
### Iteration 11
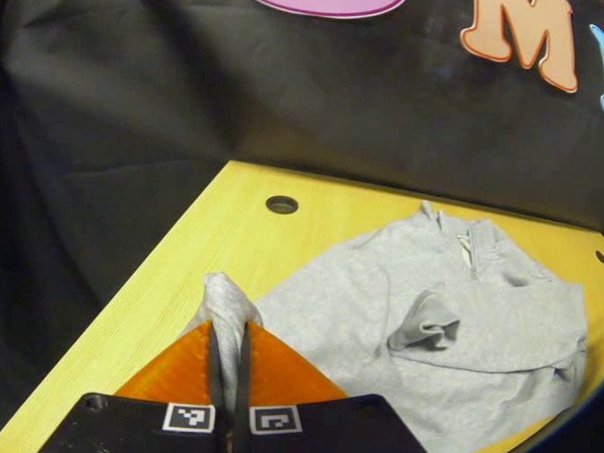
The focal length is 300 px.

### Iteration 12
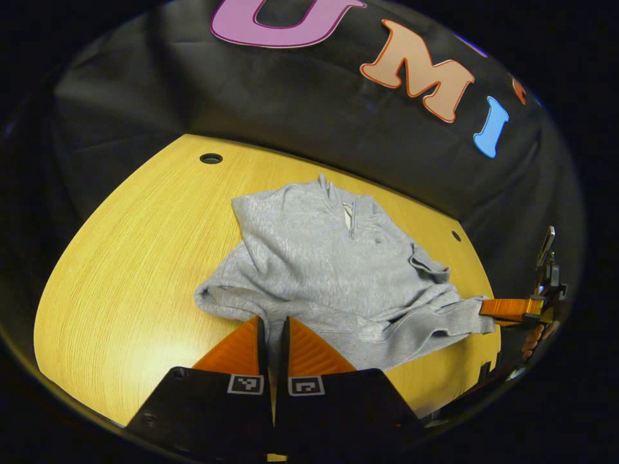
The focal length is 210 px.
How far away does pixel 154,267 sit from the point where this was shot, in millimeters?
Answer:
207 mm
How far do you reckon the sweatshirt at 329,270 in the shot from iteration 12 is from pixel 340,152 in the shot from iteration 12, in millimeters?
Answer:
376 mm
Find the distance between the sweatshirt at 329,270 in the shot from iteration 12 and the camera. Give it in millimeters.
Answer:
252 mm
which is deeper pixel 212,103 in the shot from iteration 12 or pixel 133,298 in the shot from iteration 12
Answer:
pixel 212,103 in the shot from iteration 12
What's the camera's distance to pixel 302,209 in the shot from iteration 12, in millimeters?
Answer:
374 mm
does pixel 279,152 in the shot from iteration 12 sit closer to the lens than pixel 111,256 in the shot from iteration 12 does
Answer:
no
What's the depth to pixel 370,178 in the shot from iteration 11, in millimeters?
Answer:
573 mm
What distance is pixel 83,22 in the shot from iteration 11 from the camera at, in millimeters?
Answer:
268 mm
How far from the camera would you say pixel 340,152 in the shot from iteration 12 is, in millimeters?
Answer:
490 mm
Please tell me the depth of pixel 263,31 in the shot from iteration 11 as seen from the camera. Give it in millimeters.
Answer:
358 mm
